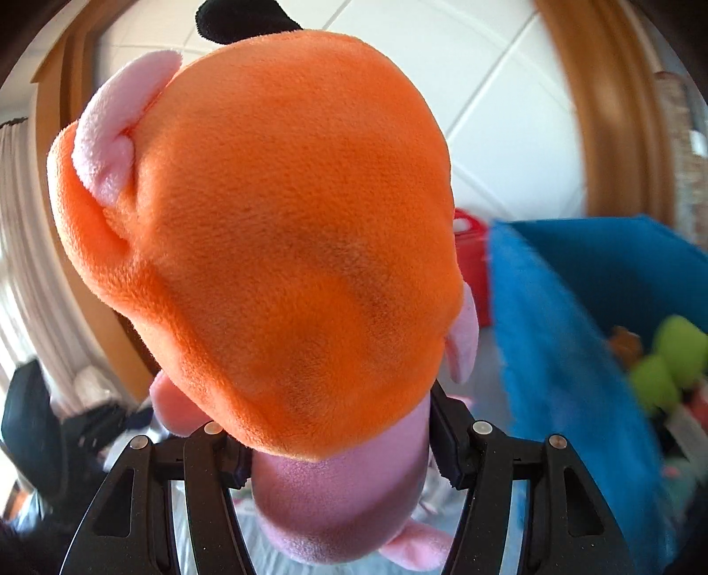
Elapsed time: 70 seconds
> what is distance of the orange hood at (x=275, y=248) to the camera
47 mm
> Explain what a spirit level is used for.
A spirit level is used to check whether a surface is perfectly horizontal or vertical.
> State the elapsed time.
The elapsed time is 70 seconds.
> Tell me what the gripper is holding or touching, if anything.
The gripper is holding a plush toy with a pink body and a large orange head or hood.
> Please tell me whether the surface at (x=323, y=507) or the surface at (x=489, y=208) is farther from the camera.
the surface at (x=489, y=208)
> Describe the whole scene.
A soft orange and pink toy fills the middle of the view between two black gripper jaws. To the right is an open blue fabric-like bin with colorful items inside, and a red object sits behind it. The background has white panels with diagonal lines, brown wood-toned trim and a pale curtain on the left.
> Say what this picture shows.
A black two-jawed gripper holds up an orange and pink plush toy in a room, with an open blue bin off to the right.
